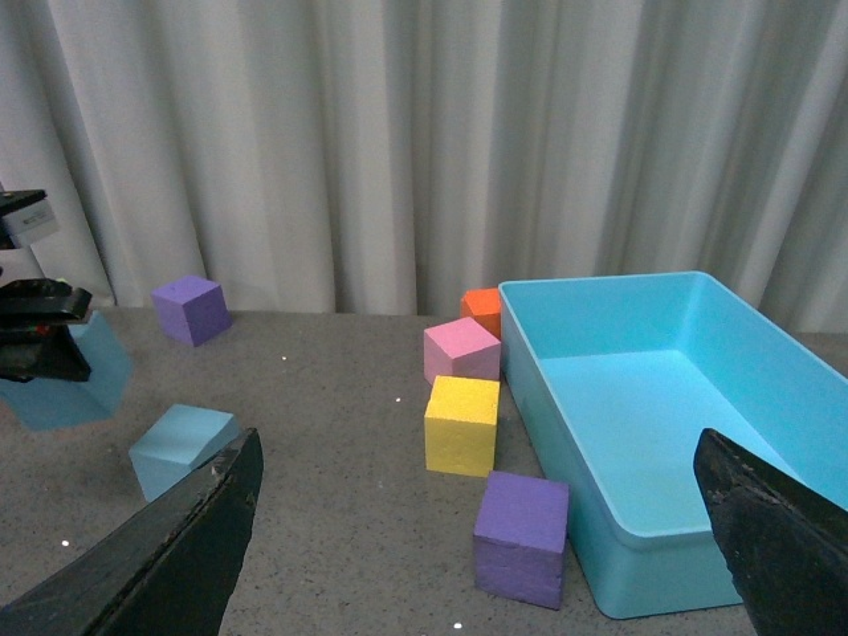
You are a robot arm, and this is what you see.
Question: If you rotated this photo by 180 degrees, would the orange cube near (481,304) be the higher of the two, compared with the yellow cube near (460,418)?
Answer: no

Question: The turquoise bin near (623,365) should sit in the middle of the final image. Trimming is not allowed, only adding canvas: which side, right or left?
Answer: right

Question: Cropping slivers off the image's lower edge, which object is lost sooner, the yellow cube near (460,418) or the orange cube near (481,304)?
Answer: the yellow cube

